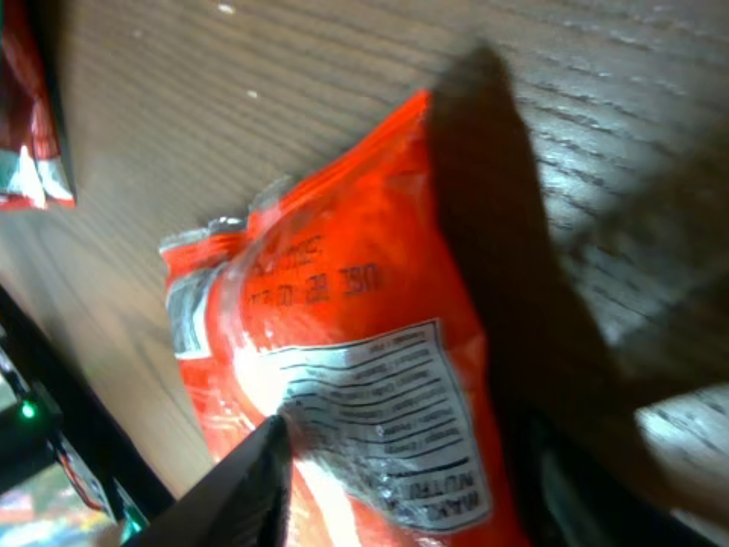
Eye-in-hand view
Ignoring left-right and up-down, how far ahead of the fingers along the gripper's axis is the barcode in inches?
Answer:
1.5 inches
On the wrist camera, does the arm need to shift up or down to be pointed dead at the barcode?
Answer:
up
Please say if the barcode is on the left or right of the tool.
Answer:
left
